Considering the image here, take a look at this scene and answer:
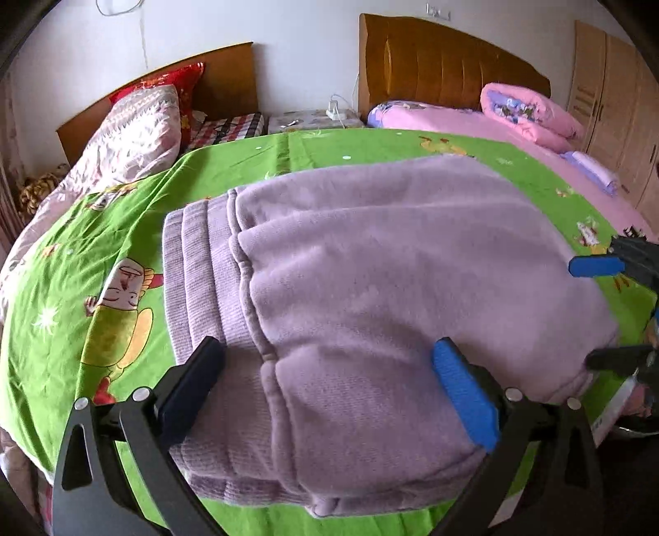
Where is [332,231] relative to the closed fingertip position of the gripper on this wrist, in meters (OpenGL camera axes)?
(0.002, 0.055, 0.000)

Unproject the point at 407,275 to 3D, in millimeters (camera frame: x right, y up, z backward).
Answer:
(38, -2, -120)

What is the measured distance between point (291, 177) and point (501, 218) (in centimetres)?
16.1

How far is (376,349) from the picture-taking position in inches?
3.73

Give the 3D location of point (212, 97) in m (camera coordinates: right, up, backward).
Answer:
(-0.655, 0.978, -1.076)

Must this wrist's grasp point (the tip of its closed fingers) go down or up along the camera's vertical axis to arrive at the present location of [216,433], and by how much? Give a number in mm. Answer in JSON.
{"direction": "down", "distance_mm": 23}

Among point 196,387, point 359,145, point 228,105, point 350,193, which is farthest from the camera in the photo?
point 228,105

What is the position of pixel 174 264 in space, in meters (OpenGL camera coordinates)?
(-0.086, 0.004, -0.123)

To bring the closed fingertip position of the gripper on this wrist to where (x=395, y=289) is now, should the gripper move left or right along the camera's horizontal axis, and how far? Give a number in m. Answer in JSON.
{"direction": "right", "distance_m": 0.031}

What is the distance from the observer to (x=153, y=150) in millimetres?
690

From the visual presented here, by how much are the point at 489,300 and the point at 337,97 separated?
1.563 metres

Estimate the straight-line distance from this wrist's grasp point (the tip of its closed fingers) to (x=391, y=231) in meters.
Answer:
0.067

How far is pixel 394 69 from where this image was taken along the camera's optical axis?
1052 millimetres

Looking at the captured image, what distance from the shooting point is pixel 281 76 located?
1.116 metres

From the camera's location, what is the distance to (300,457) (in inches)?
2.54

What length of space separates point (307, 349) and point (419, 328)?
0.049m

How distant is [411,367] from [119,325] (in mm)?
211

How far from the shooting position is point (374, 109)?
46.07 inches

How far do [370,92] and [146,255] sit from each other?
143.8 centimetres

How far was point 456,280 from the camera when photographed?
122mm

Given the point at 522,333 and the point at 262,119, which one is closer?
the point at 522,333

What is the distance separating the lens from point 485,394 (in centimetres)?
6.2

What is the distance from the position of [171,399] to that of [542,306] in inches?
7.25

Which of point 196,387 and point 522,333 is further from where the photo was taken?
point 522,333

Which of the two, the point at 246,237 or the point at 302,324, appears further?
the point at 246,237

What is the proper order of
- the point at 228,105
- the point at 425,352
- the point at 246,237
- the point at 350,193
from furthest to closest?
the point at 228,105, the point at 350,193, the point at 246,237, the point at 425,352

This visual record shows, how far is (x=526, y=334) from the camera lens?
10.1 cm
